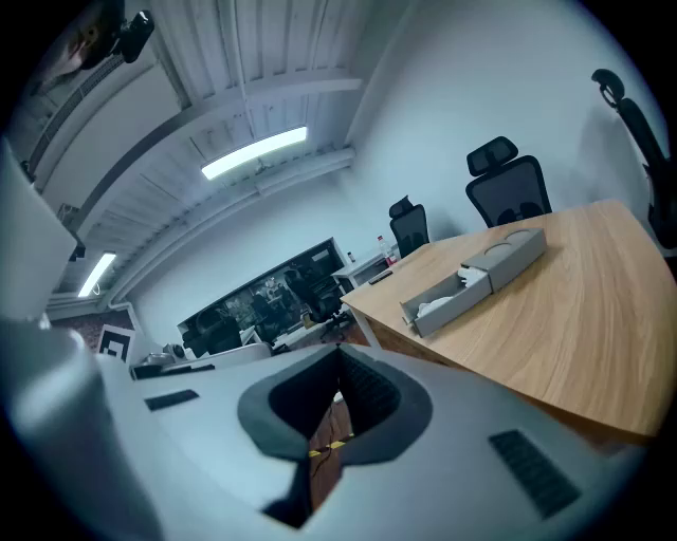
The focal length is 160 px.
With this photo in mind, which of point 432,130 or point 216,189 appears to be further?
point 216,189

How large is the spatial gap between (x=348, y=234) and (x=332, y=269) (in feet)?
2.47

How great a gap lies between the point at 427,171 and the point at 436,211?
476mm

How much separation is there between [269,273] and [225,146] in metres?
2.09

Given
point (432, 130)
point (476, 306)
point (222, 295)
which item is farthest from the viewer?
point (222, 295)

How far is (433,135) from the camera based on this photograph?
1.18 m

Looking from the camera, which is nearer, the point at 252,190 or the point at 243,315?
the point at 252,190

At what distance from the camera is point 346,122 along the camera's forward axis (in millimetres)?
1890

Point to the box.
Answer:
[505,258]

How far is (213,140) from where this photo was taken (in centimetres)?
129.8

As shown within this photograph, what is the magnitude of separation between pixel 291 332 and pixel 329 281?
1230mm

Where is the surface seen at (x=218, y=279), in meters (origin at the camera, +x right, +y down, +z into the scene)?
(-2.178, 0.207, 2.508)

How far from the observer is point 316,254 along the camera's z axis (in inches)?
117.08

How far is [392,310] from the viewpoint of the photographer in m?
0.52

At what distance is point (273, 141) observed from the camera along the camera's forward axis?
1347 mm

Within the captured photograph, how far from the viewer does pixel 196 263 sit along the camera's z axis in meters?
2.40

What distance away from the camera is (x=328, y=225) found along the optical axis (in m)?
2.92

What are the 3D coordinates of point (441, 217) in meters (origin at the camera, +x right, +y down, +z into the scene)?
(1.211, -0.599, 1.639)
